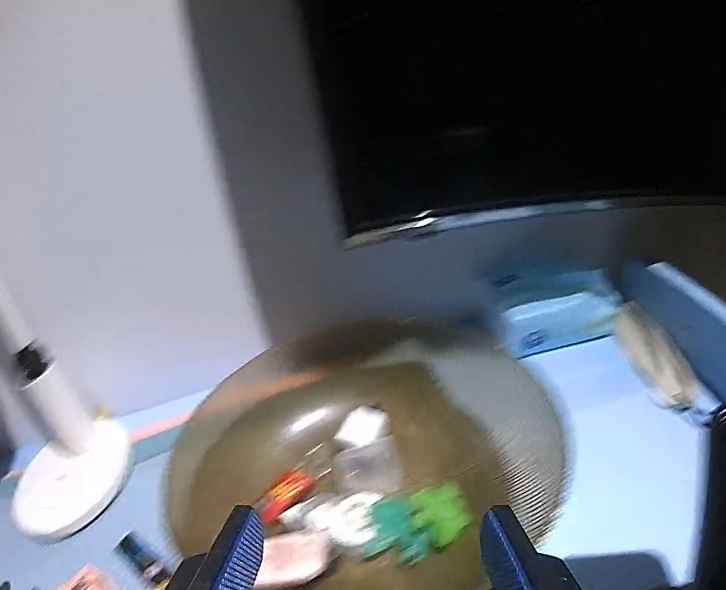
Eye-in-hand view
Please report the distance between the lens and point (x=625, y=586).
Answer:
21.5 centimeters
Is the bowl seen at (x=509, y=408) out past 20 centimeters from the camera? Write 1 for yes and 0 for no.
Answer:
1
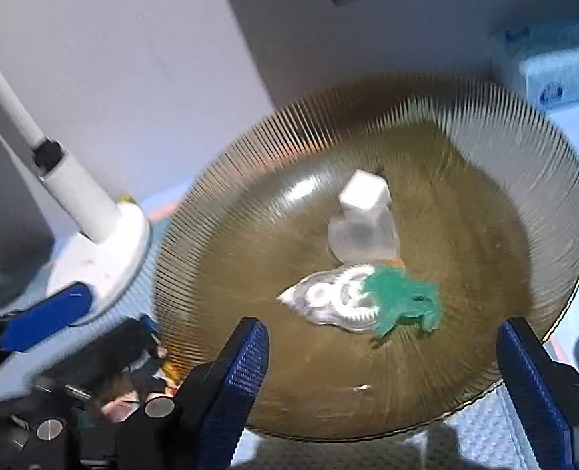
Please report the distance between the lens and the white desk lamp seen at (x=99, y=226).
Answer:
43.0 centimeters
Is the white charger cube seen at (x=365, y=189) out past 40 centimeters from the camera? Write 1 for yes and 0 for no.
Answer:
0
